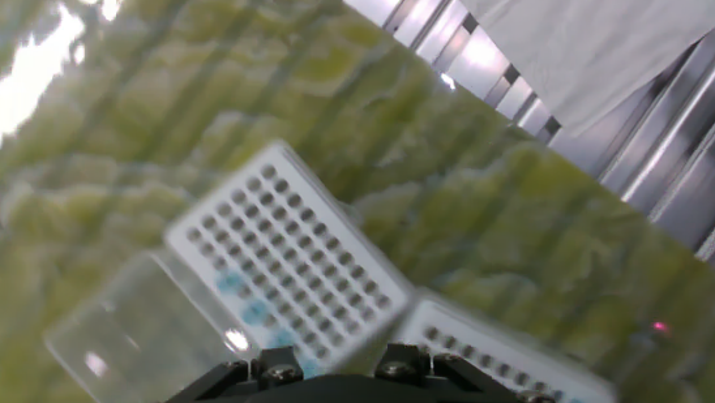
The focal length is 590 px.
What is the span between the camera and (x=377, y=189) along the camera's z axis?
36.5cm

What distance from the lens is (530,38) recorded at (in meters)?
0.36

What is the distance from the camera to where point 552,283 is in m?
0.36

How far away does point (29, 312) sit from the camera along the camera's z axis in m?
0.36

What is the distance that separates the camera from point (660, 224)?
0.37m

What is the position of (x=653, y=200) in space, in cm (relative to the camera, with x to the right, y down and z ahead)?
(18.2, -0.1, 36.7)

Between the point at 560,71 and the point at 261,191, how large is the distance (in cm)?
19.9

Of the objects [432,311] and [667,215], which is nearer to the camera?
[432,311]

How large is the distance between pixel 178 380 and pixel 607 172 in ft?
0.96

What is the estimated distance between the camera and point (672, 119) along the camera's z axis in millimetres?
366

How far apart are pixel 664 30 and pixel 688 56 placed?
22 mm

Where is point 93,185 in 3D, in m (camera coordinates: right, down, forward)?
(-0.164, -0.010, 0.365)

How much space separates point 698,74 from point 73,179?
0.39 metres

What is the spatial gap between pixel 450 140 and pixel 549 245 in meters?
0.09

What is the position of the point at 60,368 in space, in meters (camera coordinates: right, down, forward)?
(-0.184, 0.103, 0.366)

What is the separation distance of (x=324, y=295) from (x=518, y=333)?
5.24 inches

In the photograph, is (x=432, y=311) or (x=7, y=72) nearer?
(x=432, y=311)

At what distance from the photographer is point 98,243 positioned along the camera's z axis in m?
0.36

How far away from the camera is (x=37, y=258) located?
0.36 meters

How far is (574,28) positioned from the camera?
1.193 ft

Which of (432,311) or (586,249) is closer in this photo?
(432,311)
